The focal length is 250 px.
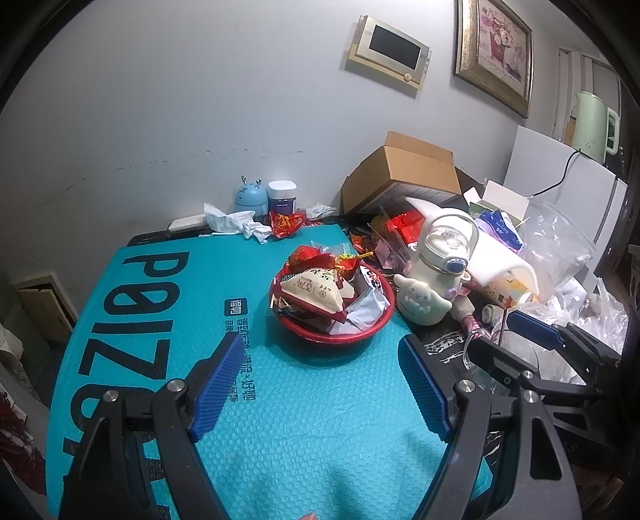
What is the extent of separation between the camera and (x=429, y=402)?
0.251 feet

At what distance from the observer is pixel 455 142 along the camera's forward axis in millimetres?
672

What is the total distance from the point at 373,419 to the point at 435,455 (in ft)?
0.324

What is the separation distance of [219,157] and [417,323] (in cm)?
57.0

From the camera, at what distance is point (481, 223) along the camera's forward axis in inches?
18.49

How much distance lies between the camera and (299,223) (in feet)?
1.802

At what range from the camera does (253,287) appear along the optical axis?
42.9cm

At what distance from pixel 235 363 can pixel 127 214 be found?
2.214 feet

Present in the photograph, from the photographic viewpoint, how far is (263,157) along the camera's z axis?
1.856 feet

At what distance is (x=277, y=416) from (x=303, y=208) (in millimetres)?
553

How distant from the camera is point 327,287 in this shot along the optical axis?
0.914 feet

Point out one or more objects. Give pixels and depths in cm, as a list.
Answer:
- jar (282, 196): 58.1 cm
- red bowl (369, 334): 29.5 cm
- white triangular packet (315, 294): 27.8 cm
- loose red snack packet (286, 223): 55.9 cm
- cream cartoon bottle (435, 275): 32.8 cm
- cardboard box (404, 176): 47.2 cm

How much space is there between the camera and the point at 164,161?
48.3cm

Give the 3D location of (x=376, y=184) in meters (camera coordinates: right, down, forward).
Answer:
(0.127, -0.190, 0.508)

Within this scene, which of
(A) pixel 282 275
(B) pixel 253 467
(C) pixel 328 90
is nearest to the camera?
(B) pixel 253 467

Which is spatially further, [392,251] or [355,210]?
[355,210]

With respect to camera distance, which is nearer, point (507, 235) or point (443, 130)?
point (507, 235)

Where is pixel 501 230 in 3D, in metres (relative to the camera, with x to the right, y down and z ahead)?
(0.397, -0.089, 0.423)
